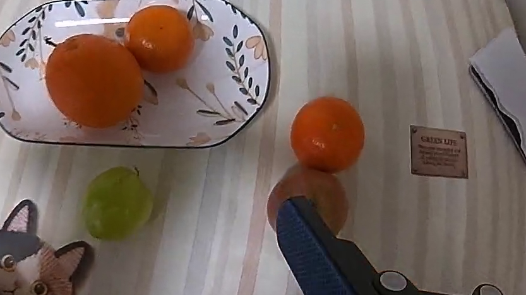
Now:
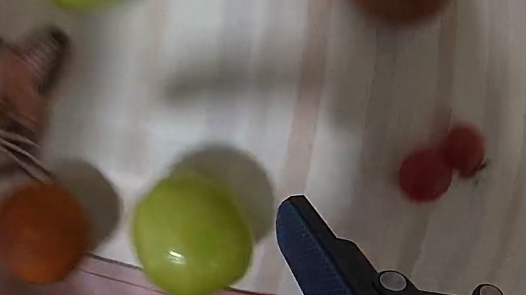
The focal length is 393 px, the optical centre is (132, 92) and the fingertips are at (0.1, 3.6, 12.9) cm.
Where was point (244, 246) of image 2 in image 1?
out of view
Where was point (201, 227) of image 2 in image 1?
out of view
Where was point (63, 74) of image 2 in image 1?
[86, 271]
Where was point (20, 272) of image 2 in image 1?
out of view
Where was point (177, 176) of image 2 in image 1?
out of view
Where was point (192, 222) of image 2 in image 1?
out of view
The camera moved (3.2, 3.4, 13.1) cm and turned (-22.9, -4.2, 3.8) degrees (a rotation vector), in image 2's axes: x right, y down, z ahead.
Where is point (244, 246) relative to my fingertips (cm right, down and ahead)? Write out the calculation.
Same point in image 1: out of view, so can't triangulate
Depth ~ 15.6 cm
Right of the camera ~ 4.9 cm
Down from the camera ~ 6.7 cm
Offset = (right, down, depth) - fingertips = (4.9, 6.7, 15.6) - (0.1, 3.6, 12.9) = (4.8, 3.1, 2.7) cm
If I closed now, would that point be between the fingertips? no
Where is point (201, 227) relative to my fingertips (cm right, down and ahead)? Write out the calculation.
Same point in image 1: out of view, so can't triangulate
Depth ~ 15.8 cm
Right of the camera ~ 2.9 cm
Down from the camera ~ 5.7 cm
Offset = (right, down, depth) - fingertips = (2.9, 5.7, 15.8) - (0.1, 3.6, 12.9) = (2.8, 2.1, 2.9) cm
If I closed now, would that point be between the fingertips? no
